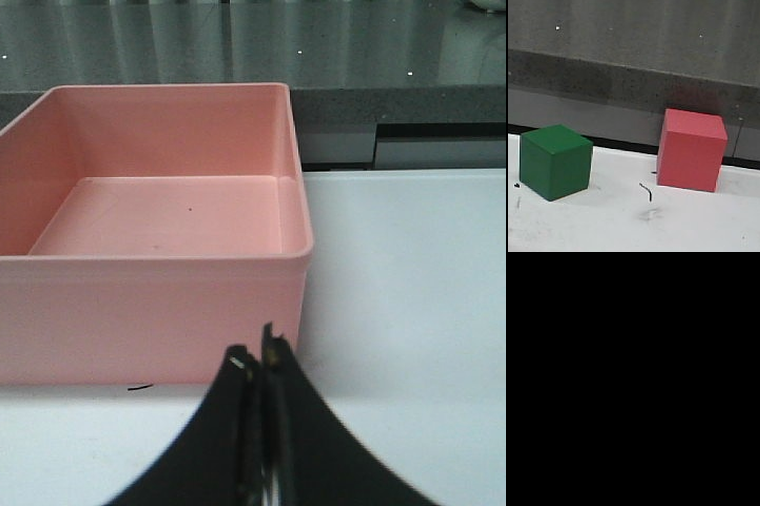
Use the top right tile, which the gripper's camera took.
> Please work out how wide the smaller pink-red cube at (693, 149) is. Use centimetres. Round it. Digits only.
6
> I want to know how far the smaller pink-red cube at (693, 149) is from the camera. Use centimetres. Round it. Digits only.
49
